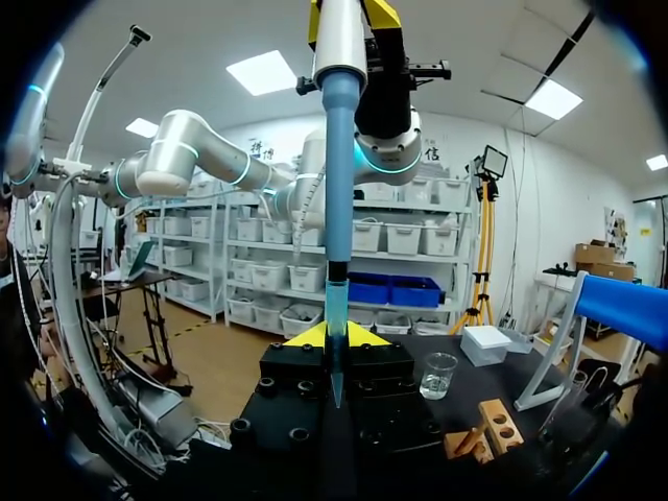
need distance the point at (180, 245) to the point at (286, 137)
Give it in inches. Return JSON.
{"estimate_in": 87.3}
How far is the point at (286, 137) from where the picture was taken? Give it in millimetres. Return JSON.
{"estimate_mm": 2528}
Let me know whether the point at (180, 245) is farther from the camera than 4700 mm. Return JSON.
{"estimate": false}
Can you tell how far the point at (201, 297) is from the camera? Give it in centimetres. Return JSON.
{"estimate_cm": 242.5}
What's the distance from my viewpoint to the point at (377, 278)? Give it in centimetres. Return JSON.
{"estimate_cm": 217.9}
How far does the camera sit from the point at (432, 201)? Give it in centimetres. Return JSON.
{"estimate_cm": 174.5}
